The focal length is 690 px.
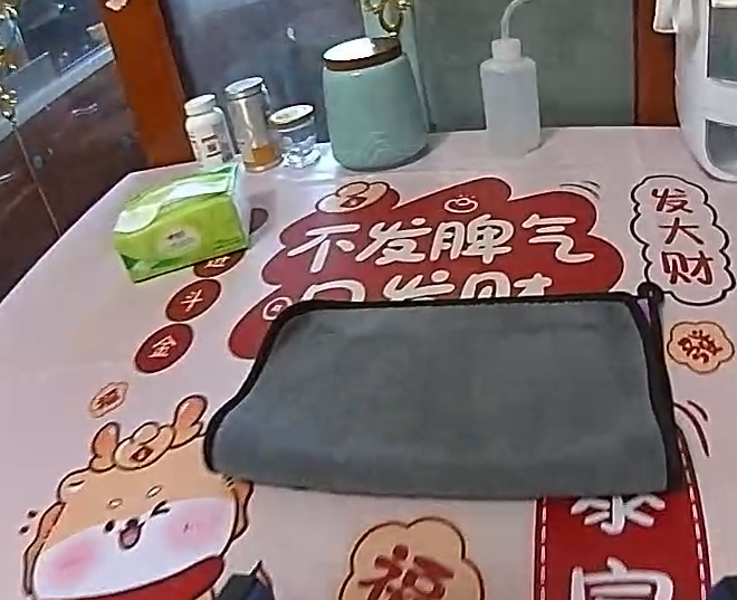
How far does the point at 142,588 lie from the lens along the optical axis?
1.275ft

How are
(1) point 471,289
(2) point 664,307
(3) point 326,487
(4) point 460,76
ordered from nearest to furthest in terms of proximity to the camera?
(3) point 326,487
(2) point 664,307
(1) point 471,289
(4) point 460,76

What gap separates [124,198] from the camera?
0.909 m

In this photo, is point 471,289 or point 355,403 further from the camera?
point 471,289

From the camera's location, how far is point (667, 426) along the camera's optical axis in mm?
374

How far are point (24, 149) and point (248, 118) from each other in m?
0.543

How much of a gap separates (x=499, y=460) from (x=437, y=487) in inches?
1.62

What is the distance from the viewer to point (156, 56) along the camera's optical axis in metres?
0.883

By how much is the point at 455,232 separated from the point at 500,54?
226 millimetres

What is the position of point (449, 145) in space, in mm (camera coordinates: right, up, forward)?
(93, 187, 809)

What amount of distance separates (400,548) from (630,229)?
374mm

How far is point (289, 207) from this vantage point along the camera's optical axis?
0.756 m

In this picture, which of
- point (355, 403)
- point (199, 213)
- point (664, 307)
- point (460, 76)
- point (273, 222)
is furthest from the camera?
point (460, 76)

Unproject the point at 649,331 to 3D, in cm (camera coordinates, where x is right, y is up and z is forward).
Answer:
(19.8, -1.9, 45.5)

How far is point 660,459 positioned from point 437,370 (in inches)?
6.93

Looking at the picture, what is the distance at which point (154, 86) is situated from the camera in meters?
0.910

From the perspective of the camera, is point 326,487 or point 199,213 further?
point 199,213

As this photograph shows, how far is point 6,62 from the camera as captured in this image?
0.992m

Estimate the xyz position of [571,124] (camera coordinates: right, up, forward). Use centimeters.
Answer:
(25.5, 23.5, 84.6)

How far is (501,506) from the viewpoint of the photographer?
380 millimetres

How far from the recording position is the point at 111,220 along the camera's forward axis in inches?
33.76

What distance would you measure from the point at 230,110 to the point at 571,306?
529 millimetres

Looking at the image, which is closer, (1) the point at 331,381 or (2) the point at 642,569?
(2) the point at 642,569
